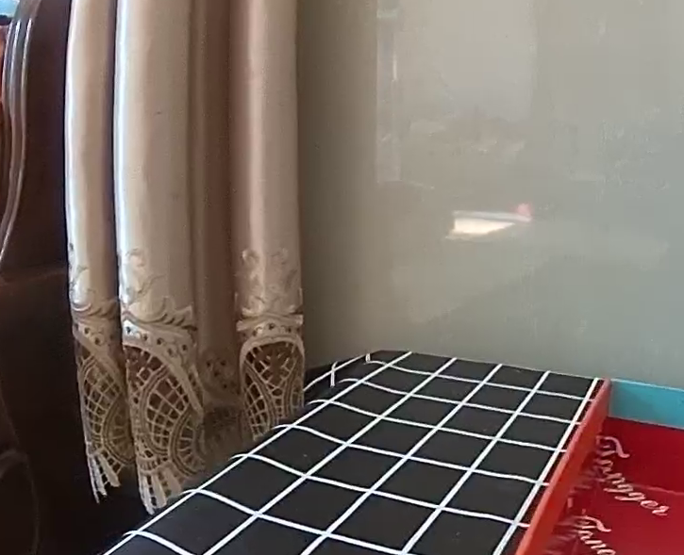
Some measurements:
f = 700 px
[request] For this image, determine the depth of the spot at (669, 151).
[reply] 50.2 cm
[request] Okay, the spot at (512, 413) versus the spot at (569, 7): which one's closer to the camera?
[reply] the spot at (512, 413)
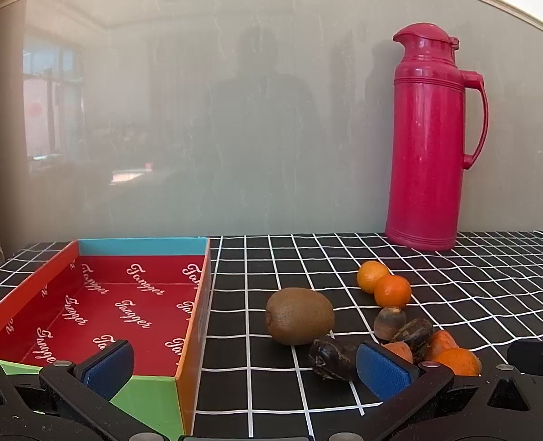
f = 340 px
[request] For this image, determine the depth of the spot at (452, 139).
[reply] 47.6 cm
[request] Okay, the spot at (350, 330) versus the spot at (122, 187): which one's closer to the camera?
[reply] the spot at (350, 330)
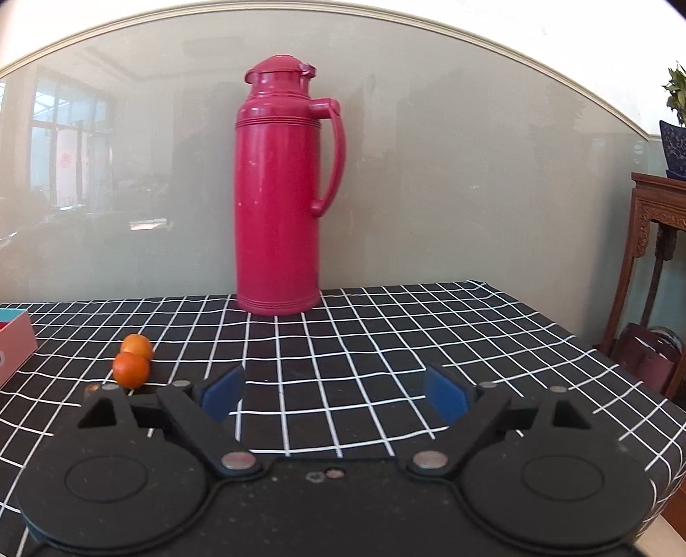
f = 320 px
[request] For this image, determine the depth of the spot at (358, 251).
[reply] 58.0 cm
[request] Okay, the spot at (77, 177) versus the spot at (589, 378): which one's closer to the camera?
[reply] the spot at (589, 378)
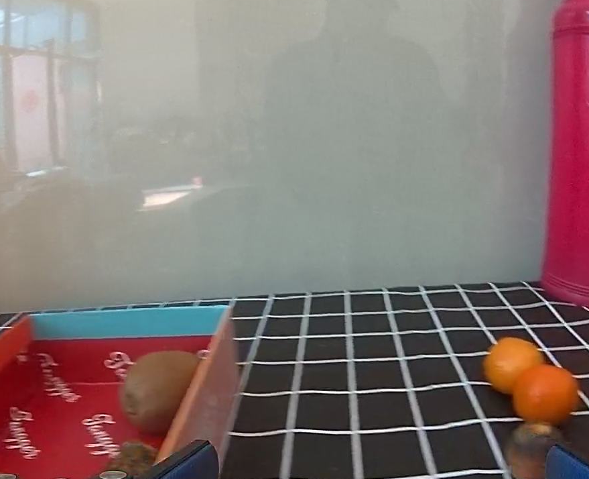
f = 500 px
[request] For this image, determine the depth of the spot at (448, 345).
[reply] 37.1 cm
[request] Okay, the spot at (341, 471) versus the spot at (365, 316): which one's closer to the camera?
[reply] the spot at (341, 471)
